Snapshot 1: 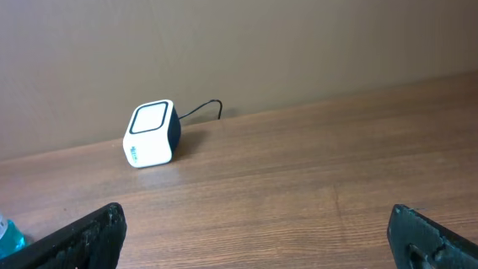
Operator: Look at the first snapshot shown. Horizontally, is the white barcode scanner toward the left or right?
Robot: left
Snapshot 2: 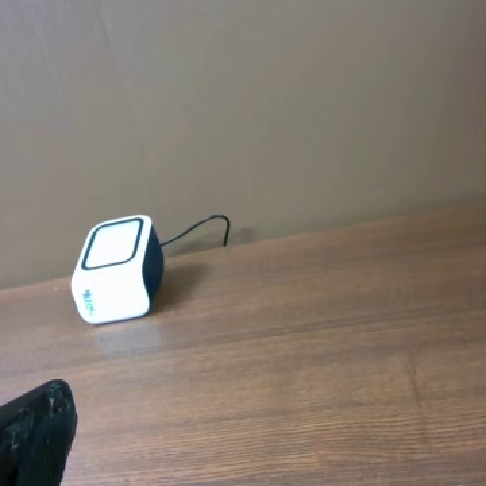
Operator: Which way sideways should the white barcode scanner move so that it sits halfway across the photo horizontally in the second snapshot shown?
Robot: right
